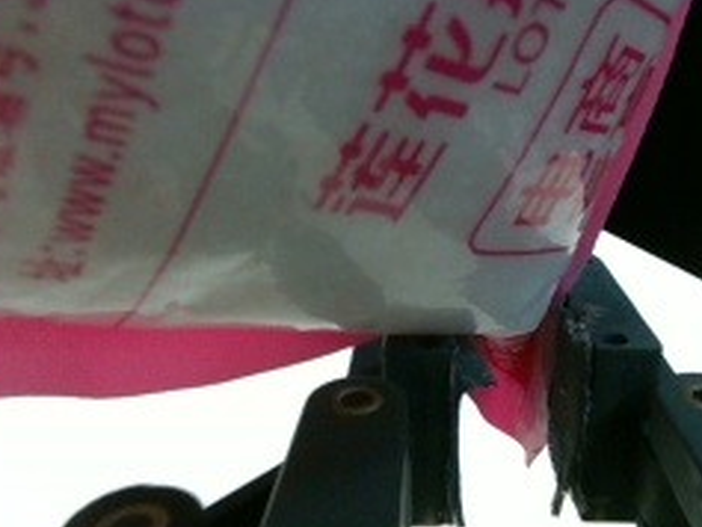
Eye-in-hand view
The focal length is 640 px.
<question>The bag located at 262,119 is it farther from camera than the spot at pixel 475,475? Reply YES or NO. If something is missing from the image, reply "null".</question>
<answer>NO</answer>
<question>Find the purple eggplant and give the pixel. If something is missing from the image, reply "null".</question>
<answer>null</answer>
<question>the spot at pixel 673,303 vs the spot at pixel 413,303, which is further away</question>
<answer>The spot at pixel 673,303 lies farther out.</answer>
